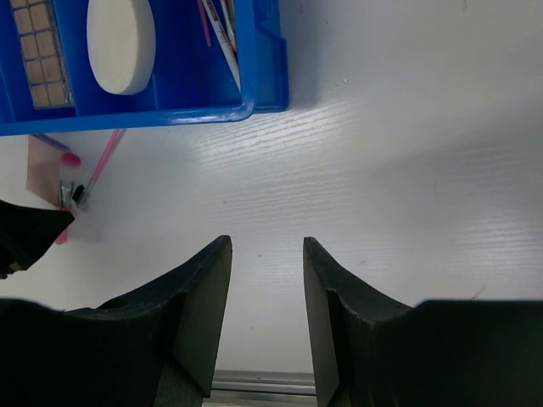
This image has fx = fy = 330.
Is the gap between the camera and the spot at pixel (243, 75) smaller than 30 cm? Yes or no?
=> Yes
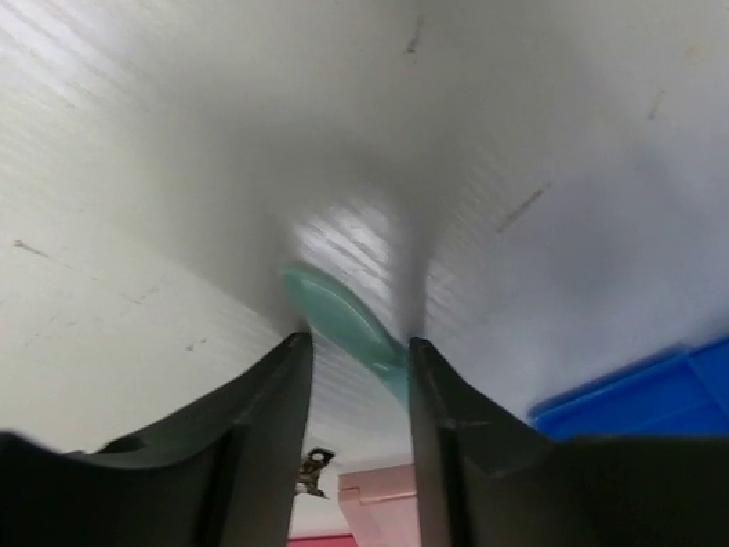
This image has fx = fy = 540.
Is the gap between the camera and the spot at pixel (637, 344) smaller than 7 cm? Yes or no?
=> No
